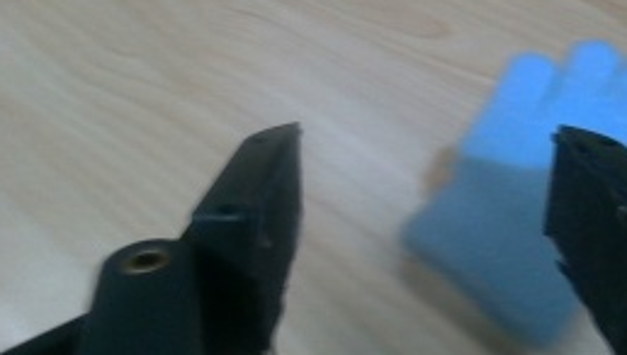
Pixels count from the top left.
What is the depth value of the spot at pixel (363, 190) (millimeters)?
about 197 millimeters
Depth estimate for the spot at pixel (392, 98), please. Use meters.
about 0.213 meters
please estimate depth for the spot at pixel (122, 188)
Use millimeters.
about 213 millimeters
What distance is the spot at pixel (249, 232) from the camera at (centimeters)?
about 7.4 centimeters
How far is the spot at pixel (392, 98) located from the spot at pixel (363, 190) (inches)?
about 1.7 inches
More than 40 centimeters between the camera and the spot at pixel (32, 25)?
no
